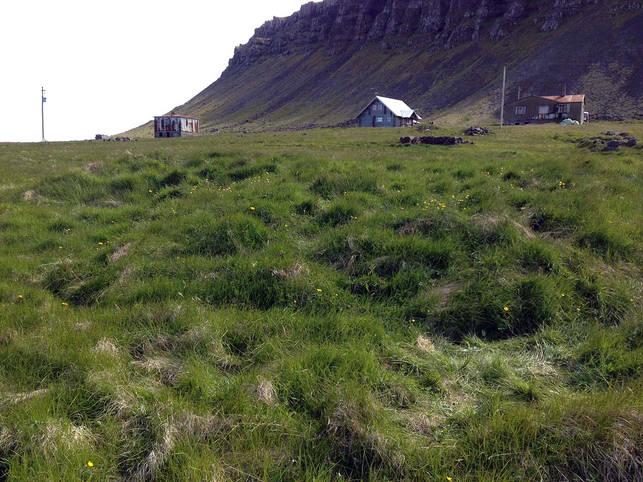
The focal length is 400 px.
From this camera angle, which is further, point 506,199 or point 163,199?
point 163,199

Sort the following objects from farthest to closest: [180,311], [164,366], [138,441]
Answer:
[180,311] → [164,366] → [138,441]

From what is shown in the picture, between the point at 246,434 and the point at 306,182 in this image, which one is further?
the point at 306,182

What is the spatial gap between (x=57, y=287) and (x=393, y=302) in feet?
15.9

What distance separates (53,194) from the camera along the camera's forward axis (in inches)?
404

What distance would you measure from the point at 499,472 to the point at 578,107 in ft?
251

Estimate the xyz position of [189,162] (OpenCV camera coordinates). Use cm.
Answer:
(-384, -229, 1171)

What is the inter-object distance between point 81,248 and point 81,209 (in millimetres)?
2627

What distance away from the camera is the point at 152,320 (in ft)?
15.4

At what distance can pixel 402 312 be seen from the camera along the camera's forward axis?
5.07 m

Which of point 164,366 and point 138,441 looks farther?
point 164,366

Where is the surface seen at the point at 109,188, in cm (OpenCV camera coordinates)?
(-546, -136, 1041)

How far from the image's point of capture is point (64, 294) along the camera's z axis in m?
5.67

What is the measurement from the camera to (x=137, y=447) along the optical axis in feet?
9.75

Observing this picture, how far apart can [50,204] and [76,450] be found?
8.68m

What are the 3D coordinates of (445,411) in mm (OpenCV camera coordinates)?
(1056, 1456, 3438)

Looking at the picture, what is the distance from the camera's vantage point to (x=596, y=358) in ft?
13.4

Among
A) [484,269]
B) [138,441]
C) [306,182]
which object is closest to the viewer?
[138,441]

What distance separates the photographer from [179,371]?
3.80 meters

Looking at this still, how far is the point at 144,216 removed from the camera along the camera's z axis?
28.2 ft

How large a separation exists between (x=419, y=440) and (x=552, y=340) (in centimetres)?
244

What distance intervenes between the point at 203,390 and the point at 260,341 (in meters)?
0.97

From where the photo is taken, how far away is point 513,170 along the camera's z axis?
32.9ft
